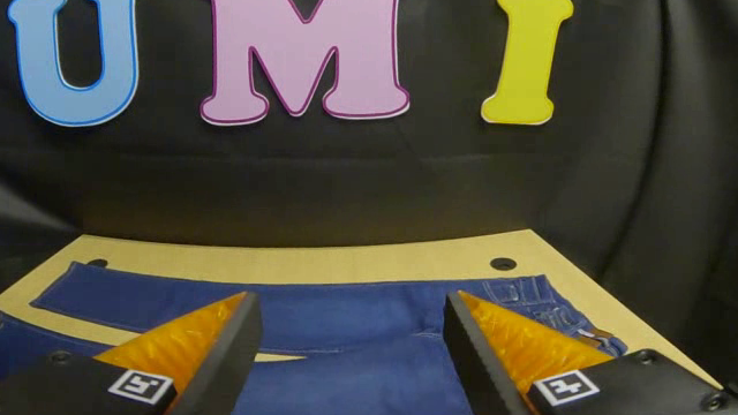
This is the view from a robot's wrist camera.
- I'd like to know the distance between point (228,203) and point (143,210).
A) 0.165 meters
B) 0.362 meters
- A
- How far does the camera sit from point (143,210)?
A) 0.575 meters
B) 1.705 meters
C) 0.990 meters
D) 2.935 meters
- A
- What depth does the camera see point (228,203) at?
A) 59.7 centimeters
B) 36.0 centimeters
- A
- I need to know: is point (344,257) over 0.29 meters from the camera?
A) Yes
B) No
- A
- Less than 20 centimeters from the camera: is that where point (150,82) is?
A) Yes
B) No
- B
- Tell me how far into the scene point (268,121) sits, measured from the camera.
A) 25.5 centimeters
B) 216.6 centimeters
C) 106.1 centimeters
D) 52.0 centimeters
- D
